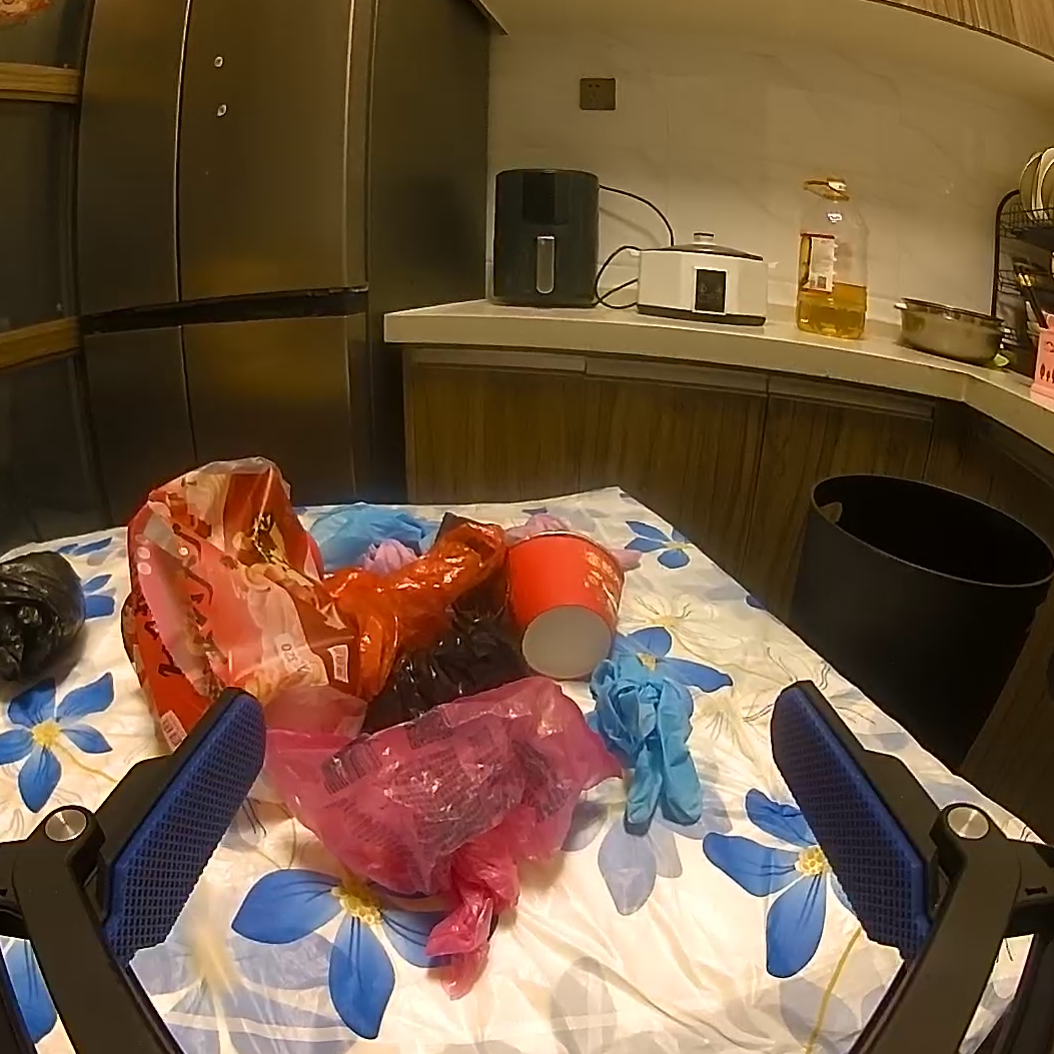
The depth of the pink plastic bag at (465, 793) is 200 mm.
To fit around the red paper cup, the fingers should spread 62 mm.
The distance between the camera and the black trash bin comes out to 340 mm.
